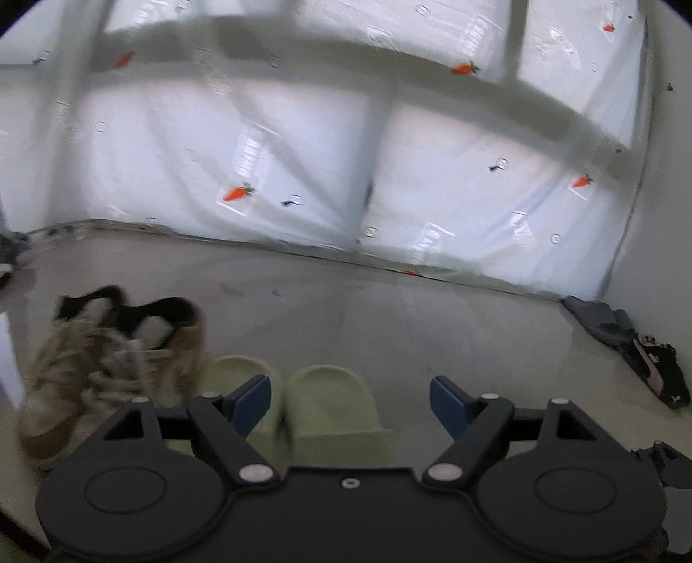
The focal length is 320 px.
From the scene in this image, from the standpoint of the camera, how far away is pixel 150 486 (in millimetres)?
48

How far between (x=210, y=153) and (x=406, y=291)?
0.551 m

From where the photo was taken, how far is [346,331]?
0.517 m

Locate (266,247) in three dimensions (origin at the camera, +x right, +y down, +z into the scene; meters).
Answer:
(-0.207, -0.126, 0.760)

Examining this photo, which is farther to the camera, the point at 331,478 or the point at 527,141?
the point at 527,141

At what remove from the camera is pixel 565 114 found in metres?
0.617

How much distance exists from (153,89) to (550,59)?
1.004 m

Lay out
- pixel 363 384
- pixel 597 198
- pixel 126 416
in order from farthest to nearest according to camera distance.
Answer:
pixel 597 198
pixel 363 384
pixel 126 416

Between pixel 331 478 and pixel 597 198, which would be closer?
pixel 331 478

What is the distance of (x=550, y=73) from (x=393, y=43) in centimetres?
42.9

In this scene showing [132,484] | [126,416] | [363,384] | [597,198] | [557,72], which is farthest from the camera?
[597,198]

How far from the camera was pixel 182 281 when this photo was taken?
1.804 feet

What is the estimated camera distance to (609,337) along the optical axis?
2.172ft

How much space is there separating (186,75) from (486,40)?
0.714 metres

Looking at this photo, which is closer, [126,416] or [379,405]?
[126,416]

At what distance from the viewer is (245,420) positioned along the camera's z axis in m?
0.107

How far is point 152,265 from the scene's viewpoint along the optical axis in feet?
1.894

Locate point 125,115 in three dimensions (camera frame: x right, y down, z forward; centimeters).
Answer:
(-56.3, -45.8, 55.6)

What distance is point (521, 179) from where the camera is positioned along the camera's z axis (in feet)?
2.322

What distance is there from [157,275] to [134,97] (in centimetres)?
47.4

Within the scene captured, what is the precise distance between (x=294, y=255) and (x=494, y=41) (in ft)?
2.447

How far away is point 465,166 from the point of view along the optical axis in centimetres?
69.3

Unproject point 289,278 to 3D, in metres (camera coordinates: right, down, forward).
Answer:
(-0.126, -0.043, 0.646)
